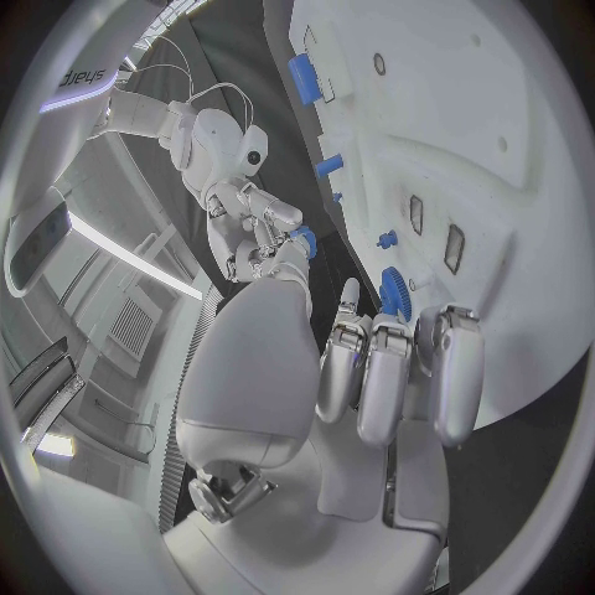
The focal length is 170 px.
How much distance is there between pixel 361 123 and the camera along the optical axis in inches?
5.01

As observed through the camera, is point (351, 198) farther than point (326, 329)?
No

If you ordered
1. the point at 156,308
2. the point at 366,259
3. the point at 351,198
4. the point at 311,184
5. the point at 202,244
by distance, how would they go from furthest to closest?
1. the point at 156,308
2. the point at 202,244
3. the point at 311,184
4. the point at 366,259
5. the point at 351,198

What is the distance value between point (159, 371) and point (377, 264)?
2.464m

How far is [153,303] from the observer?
1.887m

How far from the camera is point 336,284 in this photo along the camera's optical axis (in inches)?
38.90

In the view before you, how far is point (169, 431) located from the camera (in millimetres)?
1181

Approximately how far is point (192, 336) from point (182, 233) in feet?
3.298

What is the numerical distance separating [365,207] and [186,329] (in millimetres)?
2282

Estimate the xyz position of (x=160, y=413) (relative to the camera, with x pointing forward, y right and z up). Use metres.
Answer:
(1.329, -1.540, -1.031)

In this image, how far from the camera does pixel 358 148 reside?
15.9 centimetres

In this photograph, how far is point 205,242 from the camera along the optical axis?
1280mm

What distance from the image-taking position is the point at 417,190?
0.273 ft

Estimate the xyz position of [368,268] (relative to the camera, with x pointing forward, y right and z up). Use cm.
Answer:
(28.4, 12.6, 4.3)

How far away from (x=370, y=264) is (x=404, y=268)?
0.402 feet

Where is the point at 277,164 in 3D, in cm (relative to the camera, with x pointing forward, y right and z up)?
(98.9, -14.6, 72.2)

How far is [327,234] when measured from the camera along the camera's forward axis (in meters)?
1.233

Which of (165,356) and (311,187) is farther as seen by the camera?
(165,356)

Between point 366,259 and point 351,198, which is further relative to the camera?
point 366,259

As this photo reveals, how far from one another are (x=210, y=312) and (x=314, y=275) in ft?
4.372

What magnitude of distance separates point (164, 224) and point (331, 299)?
286.3 centimetres

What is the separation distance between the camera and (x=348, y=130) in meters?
0.162

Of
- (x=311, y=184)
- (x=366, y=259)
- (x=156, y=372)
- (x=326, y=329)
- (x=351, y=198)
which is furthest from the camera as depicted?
(x=156, y=372)
